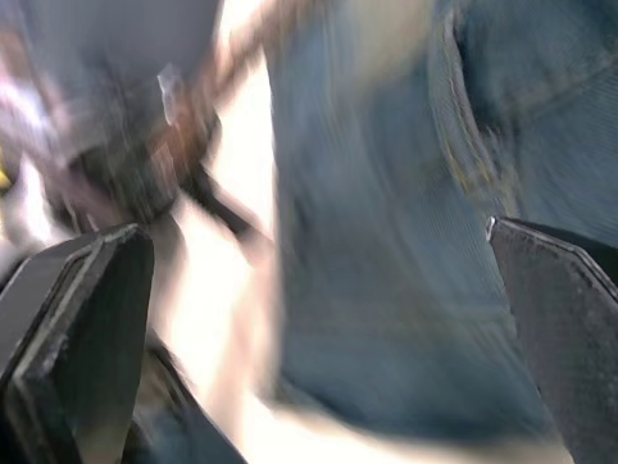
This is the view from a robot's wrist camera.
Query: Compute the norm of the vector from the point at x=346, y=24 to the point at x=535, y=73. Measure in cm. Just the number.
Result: 18.3
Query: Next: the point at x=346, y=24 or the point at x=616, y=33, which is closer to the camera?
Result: point at x=616, y=33
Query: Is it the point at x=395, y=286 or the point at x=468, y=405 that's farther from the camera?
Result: point at x=395, y=286
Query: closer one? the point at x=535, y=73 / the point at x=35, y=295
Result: point at x=35, y=295
